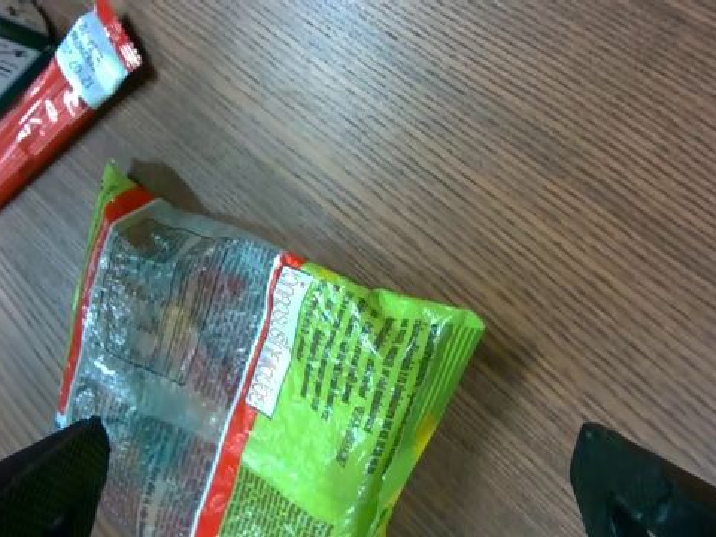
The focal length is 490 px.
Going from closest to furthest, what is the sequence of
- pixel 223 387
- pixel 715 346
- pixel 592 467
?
pixel 592 467, pixel 715 346, pixel 223 387

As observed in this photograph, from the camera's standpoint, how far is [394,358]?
0.136m

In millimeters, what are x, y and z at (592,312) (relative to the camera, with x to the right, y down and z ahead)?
(68, 13, 143)

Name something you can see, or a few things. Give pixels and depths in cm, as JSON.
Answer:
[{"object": "bag", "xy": [270, 390], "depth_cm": 15.8}]

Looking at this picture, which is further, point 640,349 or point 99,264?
point 99,264

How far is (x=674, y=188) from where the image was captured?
0.134 meters

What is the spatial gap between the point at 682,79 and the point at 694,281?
55 mm

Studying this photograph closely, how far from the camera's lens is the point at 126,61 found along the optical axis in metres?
0.185

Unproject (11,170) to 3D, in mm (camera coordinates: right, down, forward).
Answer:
(-157, -44, 211)

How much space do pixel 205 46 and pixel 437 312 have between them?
13.6 cm

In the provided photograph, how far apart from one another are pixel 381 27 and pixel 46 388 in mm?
217

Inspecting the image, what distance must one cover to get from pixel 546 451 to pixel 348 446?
0.061 metres

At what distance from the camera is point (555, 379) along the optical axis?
0.147 m

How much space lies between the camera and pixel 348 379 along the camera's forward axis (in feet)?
0.471

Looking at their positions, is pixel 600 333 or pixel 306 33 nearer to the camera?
pixel 600 333

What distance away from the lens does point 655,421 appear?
13.9 cm

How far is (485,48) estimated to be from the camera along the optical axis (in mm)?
149

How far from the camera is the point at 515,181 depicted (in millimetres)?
148
